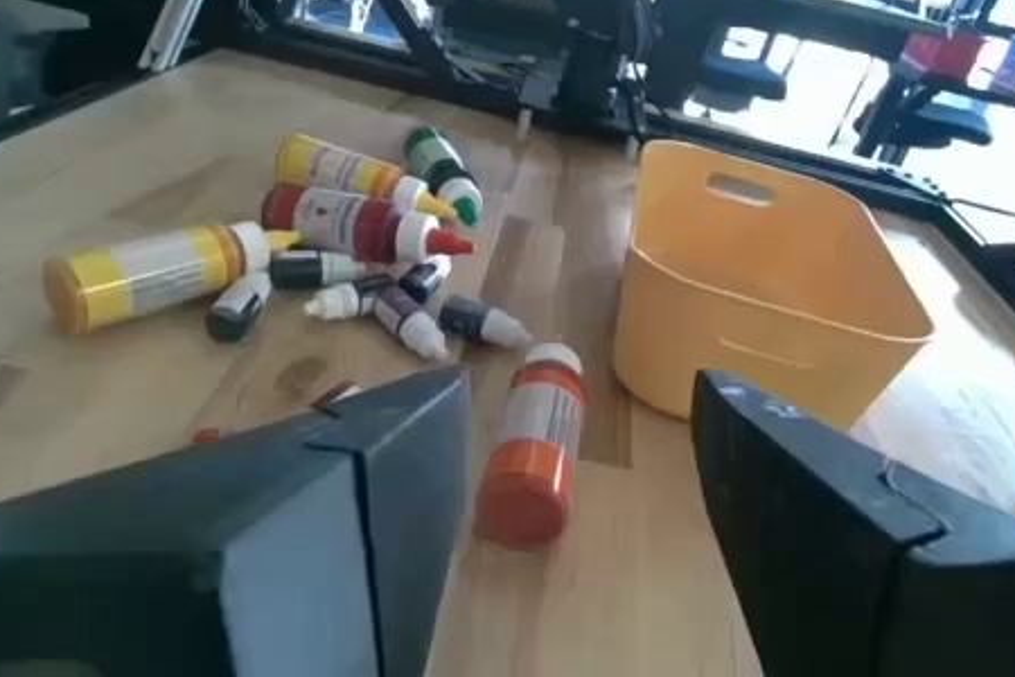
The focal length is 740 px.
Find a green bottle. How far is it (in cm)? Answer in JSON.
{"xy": [434, 161], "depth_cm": 52.0}
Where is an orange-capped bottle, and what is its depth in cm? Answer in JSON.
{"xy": [524, 493], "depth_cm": 25.7}
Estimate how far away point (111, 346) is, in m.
0.319
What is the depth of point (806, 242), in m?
0.471
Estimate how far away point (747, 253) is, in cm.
49.4
